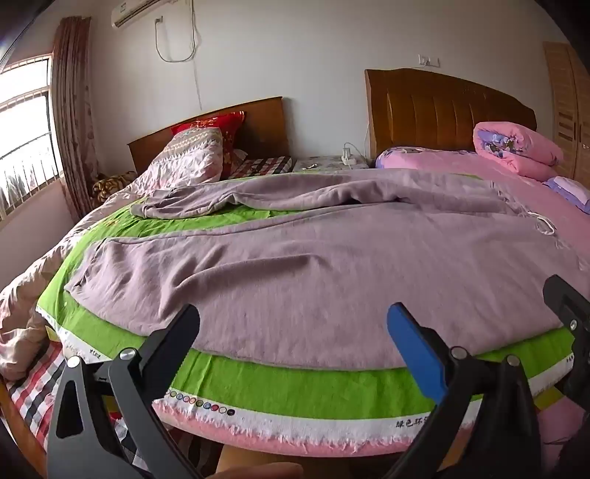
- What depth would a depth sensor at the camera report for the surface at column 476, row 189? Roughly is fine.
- 36 centimetres.
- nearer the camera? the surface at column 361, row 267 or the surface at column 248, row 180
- The surface at column 361, row 267.
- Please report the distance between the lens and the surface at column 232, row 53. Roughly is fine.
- 121 centimetres.
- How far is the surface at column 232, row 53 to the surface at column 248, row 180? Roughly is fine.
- 154 centimetres.
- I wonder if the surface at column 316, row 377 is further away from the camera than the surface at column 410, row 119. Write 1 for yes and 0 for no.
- 0
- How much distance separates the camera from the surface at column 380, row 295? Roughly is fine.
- 20 centimetres.
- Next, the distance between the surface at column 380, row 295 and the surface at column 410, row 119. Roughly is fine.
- 154 centimetres.
